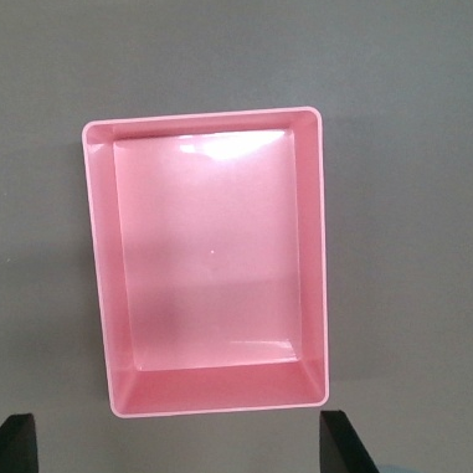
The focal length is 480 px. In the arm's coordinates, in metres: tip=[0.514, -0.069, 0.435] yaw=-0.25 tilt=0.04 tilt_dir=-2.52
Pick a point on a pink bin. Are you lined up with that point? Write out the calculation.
Pink bin: pixel (205, 202)
Going straight down, the gripper lands at: (207, 240)
Error right in the image ≈ -0.003 m
Error up in the image ≈ 0.048 m
Image right, in the arm's axes = (cos(yaw), sin(yaw)) = (cos(-0.25), sin(-0.25)) = (0.969, -0.247)
Image up, in the arm's axes = (-sin(yaw), cos(yaw)) = (0.247, 0.969)
Move = error right × image right + error up × image up = -0.003 × (0.969, -0.247) + 0.048 × (0.247, 0.969) = (0.009, 0.047) m
Target = tip + move = (0.514, -0.069) + (0.009, 0.047) = (0.523, -0.022) m
Distance to move = √(0.009² + 0.047²) = 0.048 m
Lined up (within 0.02 m)? 0.048 ≥ 0.02, so no
